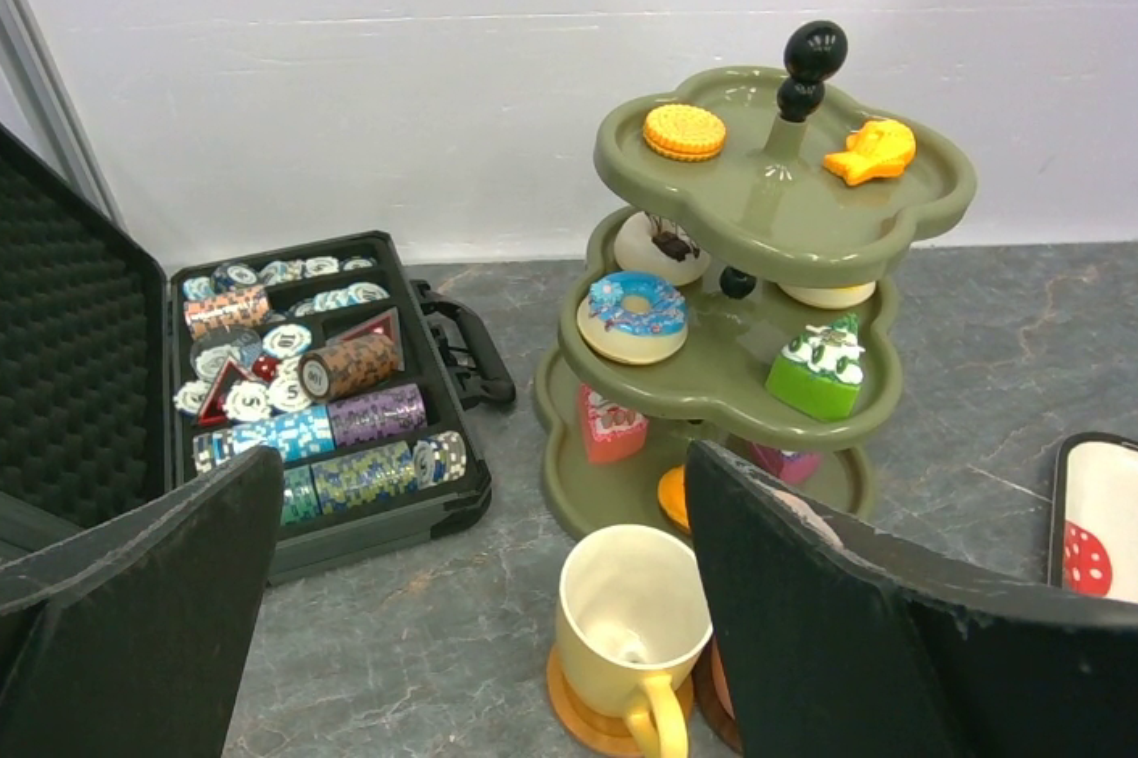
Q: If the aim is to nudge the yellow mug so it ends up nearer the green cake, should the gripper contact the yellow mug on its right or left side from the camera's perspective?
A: left
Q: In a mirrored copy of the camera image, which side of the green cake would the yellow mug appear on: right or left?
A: right
